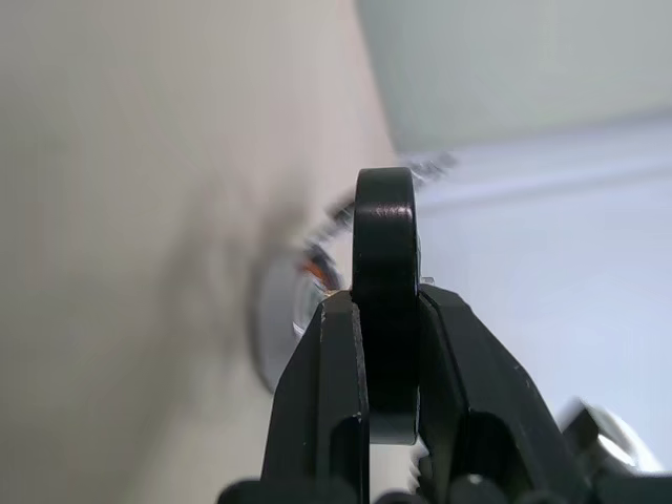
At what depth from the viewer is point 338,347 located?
0.072 metres

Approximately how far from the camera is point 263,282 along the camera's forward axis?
0.673 feet

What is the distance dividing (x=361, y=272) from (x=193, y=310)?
84 mm

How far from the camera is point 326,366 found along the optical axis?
2.67 inches

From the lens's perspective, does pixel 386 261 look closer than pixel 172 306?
Yes

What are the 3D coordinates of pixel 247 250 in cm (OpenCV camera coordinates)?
(-4.1, -0.2, 19.4)

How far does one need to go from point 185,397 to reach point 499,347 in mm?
110

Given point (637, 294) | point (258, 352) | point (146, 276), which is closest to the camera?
point (146, 276)

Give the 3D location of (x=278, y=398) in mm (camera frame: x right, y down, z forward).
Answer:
(-9, 23, 66)

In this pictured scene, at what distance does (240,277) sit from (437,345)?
5.02 inches

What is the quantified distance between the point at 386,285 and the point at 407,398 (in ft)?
0.083

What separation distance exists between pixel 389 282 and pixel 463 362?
0.086ft

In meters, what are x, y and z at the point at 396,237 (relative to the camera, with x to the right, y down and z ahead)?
(0.013, -0.004, 0.091)

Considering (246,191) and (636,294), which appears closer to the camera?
(246,191)

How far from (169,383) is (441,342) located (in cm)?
9.8

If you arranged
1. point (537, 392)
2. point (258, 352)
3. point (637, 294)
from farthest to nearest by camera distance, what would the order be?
point (637, 294) → point (258, 352) → point (537, 392)

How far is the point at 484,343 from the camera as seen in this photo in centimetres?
7.2

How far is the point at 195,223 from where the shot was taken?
0.155 m

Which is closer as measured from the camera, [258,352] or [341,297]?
[341,297]

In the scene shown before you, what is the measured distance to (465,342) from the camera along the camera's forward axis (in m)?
0.072

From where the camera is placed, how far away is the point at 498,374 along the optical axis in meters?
0.066

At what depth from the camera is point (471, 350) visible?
2.76 inches

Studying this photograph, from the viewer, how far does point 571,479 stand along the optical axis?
0.174 ft
